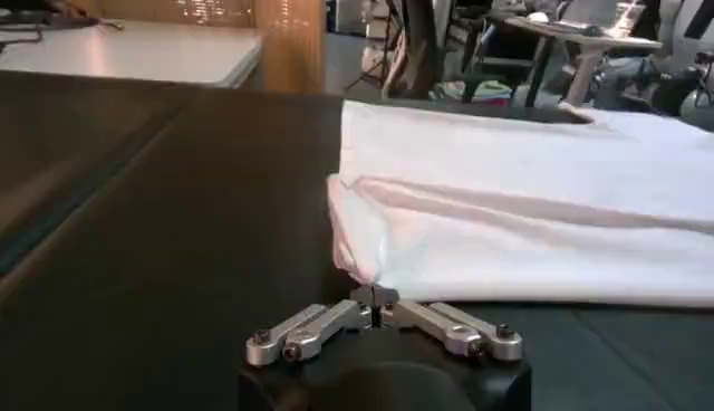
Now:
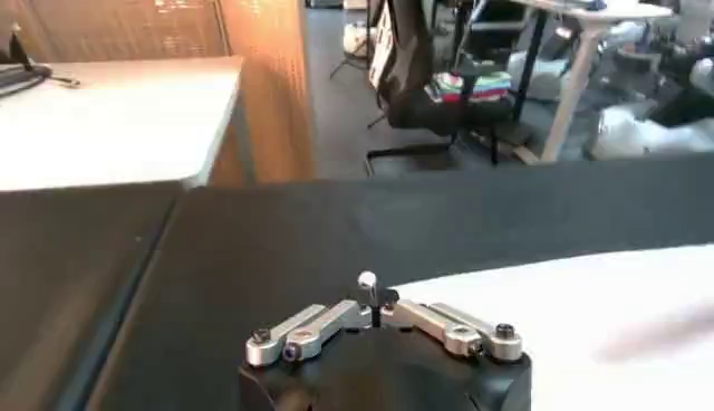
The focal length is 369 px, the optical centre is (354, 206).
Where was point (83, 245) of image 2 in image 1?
[122, 104]
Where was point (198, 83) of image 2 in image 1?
[225, 38]
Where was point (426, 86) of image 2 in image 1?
[431, 92]
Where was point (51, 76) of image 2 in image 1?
[99, 22]
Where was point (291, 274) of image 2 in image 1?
[288, 134]
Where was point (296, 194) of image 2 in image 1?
[299, 98]
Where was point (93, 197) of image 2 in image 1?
[131, 83]
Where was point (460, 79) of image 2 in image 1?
[462, 85]
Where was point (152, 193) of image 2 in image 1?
[180, 87]
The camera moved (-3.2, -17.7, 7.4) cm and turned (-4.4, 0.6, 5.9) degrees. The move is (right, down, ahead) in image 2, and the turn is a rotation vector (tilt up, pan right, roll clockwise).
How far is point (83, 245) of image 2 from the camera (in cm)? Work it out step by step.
Same point in image 1: (122, 104)
Lens distortion: small
Without the rotation = (122, 104) rotated by (4.4, -0.6, -5.9) degrees = (100, 98)
Shift in y = 98 - 245 = -147 px
Pixels from centre = 98 - 206 = -108 px
Depth = (focal length · move down - pixels from centre · move ahead) / shift = (369 · (-17.7) - (-108) · 7.4) / (-147) = (-6531.3 - (-799.2)) / (-147) = -5732.1 / (-147) = 39.0 cm
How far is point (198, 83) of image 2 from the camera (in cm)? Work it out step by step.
Same point in image 1: (225, 38)
Lens distortion: small
Without the rotation = (225, 38) rotated by (4.4, -0.6, -5.9) degrees = (197, 17)
Shift in y = 17 - 83 = -66 px
Pixels from centre = 17 - 206 = -189 px
Depth = (focal length · move down - pixels from centre · move ahead) / shift = (369 · (-17.7) - (-189) · 7.4) / (-66) = (-6531.3 - (-1398.6)) / (-66) = -5132.7 / (-66) = 77.8 cm
